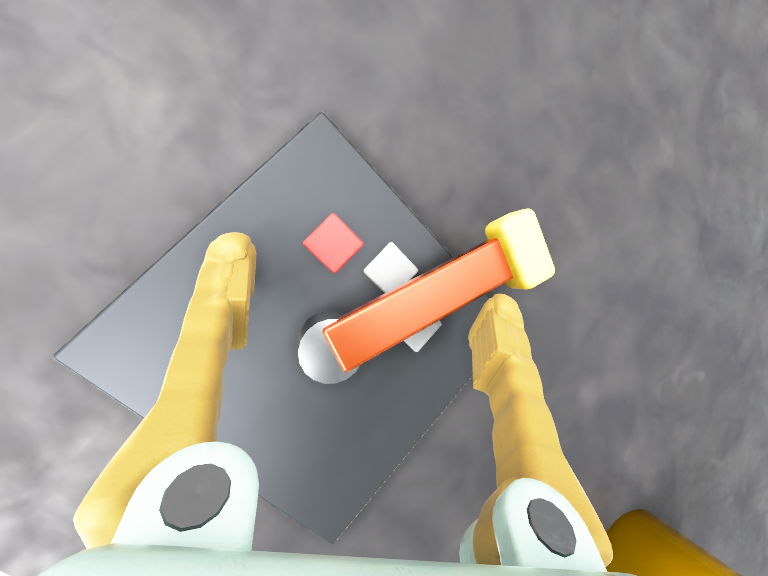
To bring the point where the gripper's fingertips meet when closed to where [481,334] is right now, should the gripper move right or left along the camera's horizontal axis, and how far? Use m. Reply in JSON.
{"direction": "right", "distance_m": 0.048}

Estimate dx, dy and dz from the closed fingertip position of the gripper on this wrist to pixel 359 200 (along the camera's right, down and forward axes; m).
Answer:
(-0.007, -0.046, 0.016)

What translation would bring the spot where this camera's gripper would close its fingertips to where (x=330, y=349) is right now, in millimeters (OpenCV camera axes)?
(-17, 24, -11)

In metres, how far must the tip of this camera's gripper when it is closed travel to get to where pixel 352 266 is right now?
0.024

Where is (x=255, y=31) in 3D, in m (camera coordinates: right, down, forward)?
(-0.063, -0.126, 0.146)

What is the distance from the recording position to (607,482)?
22.5cm

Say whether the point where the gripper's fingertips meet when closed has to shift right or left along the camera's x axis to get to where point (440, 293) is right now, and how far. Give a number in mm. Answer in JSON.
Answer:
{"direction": "right", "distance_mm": 31}

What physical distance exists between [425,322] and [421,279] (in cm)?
1.9

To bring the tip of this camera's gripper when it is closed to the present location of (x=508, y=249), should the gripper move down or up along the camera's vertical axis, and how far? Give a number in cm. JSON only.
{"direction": "up", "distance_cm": 2.0}

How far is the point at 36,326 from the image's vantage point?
0.130 meters

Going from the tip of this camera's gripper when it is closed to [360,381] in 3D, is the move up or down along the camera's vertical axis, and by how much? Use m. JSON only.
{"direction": "down", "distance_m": 0.048}

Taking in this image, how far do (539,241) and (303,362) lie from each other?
119 mm

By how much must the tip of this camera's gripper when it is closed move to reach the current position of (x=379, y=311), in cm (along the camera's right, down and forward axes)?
(0.3, 0.8, -0.8)

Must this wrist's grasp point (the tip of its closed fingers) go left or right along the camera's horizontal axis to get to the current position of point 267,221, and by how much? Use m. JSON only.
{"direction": "left", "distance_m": 0.050}

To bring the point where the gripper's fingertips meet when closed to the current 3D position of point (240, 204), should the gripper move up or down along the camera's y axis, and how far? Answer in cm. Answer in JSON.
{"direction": "up", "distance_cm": 4.0}

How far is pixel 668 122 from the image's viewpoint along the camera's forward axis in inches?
8.68

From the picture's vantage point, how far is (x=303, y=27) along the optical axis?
152 millimetres

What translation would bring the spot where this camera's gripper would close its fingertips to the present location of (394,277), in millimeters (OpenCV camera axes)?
(11, -7, 20)

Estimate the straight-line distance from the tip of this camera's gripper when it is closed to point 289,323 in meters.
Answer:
0.046

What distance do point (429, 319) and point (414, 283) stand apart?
0.059ft
